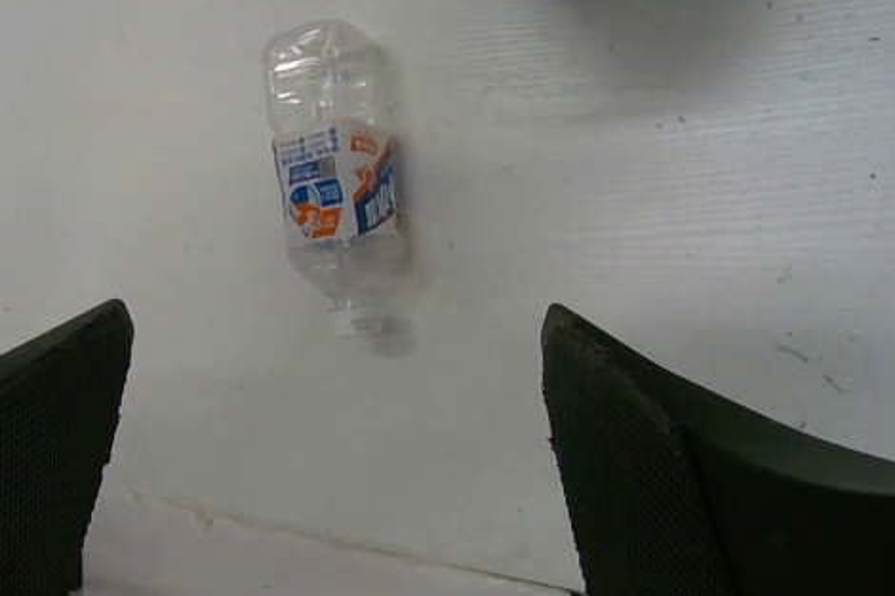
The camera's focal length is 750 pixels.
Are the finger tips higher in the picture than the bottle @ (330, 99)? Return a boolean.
False.

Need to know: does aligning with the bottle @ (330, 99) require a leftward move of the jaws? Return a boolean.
true

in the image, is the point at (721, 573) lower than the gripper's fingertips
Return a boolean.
True.

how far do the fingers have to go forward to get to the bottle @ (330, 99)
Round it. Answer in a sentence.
Moving straight along its axis, the tool tip reaches the level of the bottle @ (330, 99) after 29cm.

